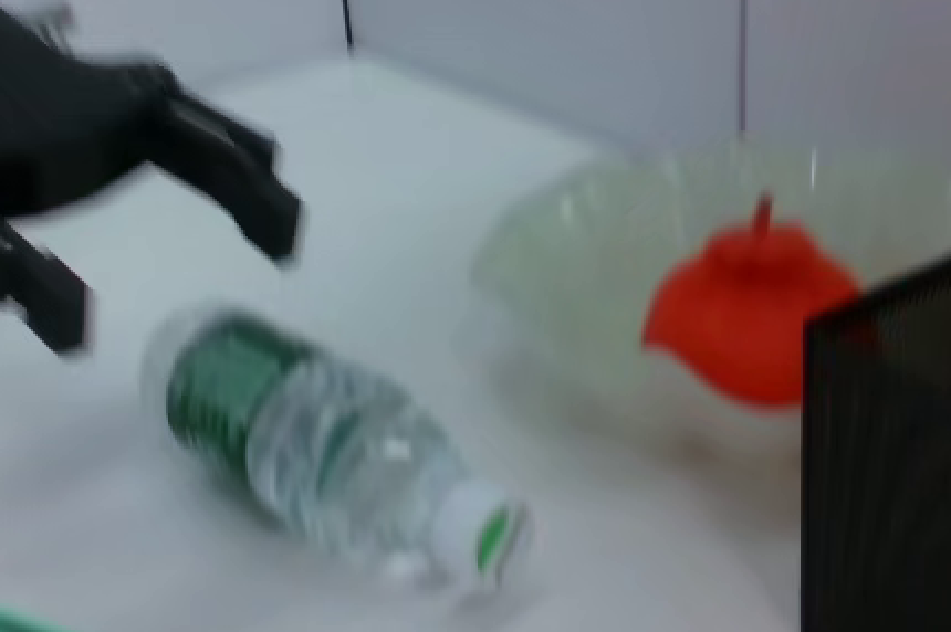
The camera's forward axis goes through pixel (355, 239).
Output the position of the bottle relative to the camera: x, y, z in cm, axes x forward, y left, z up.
(45.0, 0.9, -6.8)

